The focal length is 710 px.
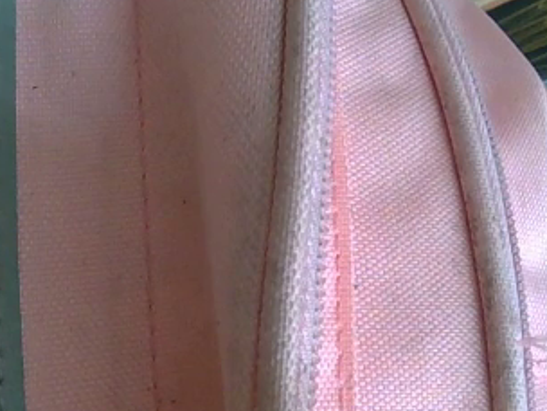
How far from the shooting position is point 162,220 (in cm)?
9.5

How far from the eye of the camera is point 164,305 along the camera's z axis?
0.092 meters

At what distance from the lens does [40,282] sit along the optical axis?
0.295ft

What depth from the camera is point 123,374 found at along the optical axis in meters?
0.089

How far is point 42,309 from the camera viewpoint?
0.089m

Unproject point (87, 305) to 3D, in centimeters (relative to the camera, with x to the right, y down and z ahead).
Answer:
(-2.4, 1.3, 9.1)

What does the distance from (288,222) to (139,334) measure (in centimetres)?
2.8

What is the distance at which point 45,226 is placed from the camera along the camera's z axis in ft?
0.303

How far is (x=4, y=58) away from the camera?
0.319ft

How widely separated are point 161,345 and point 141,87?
36 millimetres

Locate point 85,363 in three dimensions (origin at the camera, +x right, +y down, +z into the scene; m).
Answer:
(-0.024, 0.020, 0.089)

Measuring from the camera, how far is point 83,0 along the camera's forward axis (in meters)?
0.103

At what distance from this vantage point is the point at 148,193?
0.097 meters

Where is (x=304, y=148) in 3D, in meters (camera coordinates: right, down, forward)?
(0.003, -0.006, 0.081)
